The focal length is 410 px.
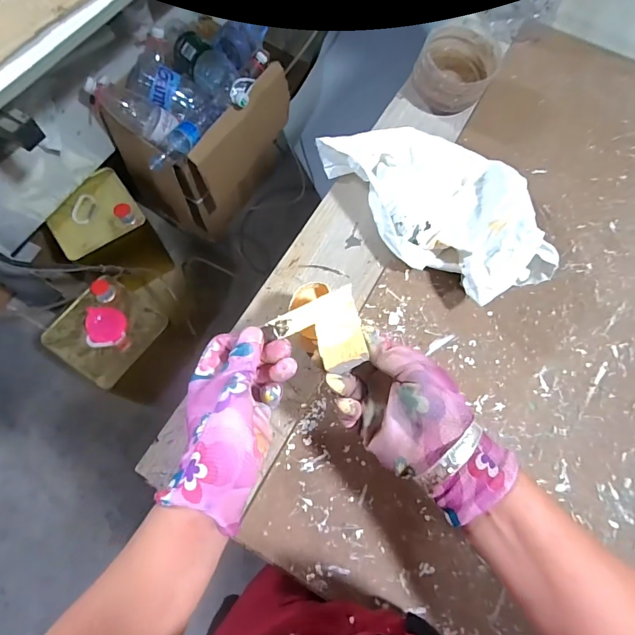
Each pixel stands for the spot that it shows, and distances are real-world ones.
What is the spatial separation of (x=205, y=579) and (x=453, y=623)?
0.23 metres

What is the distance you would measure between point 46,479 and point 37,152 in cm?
96.7

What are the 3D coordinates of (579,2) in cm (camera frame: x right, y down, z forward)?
(43.8, -52.6, 67.9)

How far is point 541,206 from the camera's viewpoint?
521 millimetres

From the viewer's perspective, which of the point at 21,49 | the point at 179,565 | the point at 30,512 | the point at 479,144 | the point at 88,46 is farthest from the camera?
the point at 30,512

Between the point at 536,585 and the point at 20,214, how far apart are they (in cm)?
132.4

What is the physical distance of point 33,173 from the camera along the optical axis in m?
1.05

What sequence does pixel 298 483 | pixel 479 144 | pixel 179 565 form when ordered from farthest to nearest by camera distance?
pixel 479 144 > pixel 298 483 > pixel 179 565

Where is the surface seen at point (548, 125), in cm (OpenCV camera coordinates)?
(32.0, -26.5, 56.2)

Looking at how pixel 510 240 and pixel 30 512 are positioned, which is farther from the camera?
pixel 30 512

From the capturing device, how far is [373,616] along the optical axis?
12.81 inches

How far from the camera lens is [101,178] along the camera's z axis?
4.144 ft

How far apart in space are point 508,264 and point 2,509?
1.56 metres

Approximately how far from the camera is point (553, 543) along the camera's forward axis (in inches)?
9.64

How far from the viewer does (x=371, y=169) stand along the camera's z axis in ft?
1.71

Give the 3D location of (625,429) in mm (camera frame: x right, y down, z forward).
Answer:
(325, 118, 429)

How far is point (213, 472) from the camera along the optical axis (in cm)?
27.7

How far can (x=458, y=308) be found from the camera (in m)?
0.47

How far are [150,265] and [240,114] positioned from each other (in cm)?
56.8

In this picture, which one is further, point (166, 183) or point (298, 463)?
point (166, 183)

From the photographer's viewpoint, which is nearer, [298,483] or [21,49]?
[298,483]

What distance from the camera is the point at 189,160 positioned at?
3.506ft

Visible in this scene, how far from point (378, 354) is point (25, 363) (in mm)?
1439
